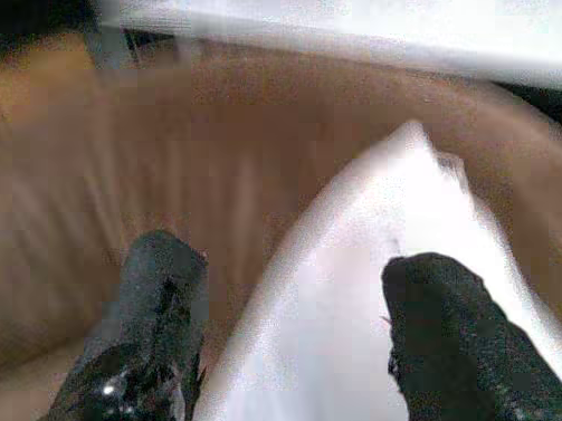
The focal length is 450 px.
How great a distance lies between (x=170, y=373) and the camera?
0.064 meters

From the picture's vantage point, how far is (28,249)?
56.8cm

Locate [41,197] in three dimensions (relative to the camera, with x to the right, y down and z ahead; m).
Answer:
(-0.307, -0.017, 0.567)

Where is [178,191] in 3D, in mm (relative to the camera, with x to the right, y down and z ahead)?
(-124, -23, 541)

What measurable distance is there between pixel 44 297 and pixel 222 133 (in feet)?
1.092

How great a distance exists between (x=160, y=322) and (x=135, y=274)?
0.013 meters

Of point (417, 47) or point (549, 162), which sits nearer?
point (549, 162)

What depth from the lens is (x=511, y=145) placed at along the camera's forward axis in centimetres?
39.2

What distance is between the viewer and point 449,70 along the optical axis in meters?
0.493

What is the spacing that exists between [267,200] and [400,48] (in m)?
0.257

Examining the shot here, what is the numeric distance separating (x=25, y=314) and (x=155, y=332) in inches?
24.59

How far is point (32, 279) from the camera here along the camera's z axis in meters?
0.578

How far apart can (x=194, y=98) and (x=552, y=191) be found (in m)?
0.385

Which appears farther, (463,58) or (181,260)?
(463,58)

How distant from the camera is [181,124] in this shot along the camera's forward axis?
54.0cm

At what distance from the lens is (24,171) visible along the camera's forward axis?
0.569 metres

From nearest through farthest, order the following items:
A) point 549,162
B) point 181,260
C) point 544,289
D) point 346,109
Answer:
point 181,260 → point 544,289 → point 549,162 → point 346,109

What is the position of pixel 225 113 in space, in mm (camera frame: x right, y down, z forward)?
(-64, -111, 519)

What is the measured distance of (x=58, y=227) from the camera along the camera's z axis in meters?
0.574

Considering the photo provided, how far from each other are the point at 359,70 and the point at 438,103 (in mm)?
100

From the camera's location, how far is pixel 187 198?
53.7 cm

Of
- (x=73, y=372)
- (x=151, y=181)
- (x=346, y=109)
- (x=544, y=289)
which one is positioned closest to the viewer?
(x=73, y=372)
